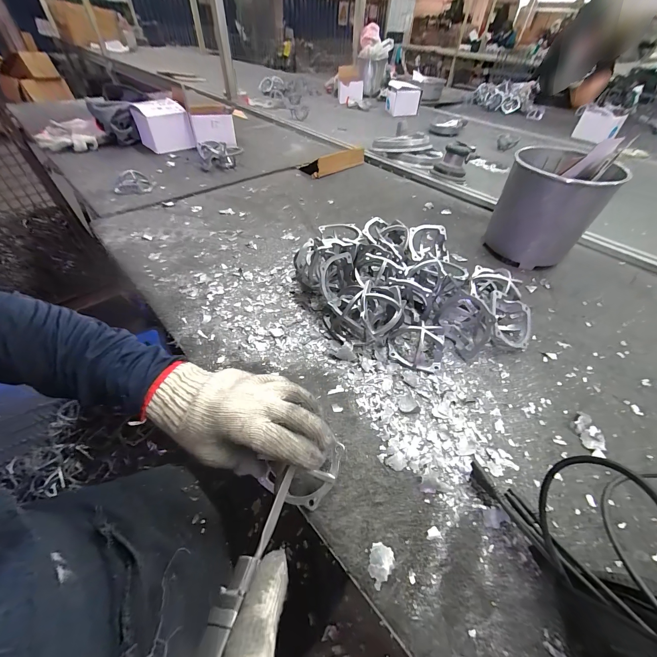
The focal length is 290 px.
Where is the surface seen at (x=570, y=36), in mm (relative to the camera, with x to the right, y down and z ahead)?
(1326, -1604, 1606)

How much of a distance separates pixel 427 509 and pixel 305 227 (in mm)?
605

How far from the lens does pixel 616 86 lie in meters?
1.762

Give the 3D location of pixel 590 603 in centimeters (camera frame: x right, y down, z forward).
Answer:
(19.8, 20.8, 22.1)

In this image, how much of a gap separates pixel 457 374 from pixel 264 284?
357 mm

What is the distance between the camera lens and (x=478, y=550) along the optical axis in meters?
0.278

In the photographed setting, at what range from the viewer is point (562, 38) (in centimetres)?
164.0

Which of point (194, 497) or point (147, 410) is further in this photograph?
point (194, 497)

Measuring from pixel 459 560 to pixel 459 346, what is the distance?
27.1 centimetres

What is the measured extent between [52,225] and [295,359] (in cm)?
179.8

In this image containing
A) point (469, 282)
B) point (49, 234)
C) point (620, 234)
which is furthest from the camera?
point (49, 234)

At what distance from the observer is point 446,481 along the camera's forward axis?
318 millimetres

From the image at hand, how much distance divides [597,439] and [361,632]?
0.832 meters

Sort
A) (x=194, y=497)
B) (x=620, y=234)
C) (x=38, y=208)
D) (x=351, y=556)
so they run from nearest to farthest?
(x=351, y=556), (x=194, y=497), (x=620, y=234), (x=38, y=208)

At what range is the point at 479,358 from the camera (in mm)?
442

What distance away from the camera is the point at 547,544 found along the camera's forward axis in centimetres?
25.9

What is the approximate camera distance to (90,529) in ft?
0.988

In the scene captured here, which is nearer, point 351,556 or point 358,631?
point 351,556

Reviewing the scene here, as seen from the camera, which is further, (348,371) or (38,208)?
(38,208)

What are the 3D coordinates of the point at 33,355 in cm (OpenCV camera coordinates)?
(-28.0, 2.6, 27.8)

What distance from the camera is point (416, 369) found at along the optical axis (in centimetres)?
41.9

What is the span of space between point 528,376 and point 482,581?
272 mm

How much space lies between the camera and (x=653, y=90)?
5.629 ft
